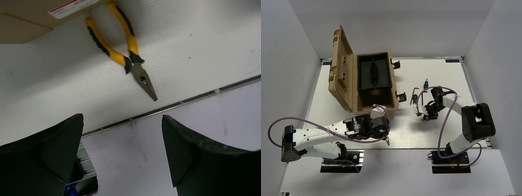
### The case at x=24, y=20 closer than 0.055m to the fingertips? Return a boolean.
False

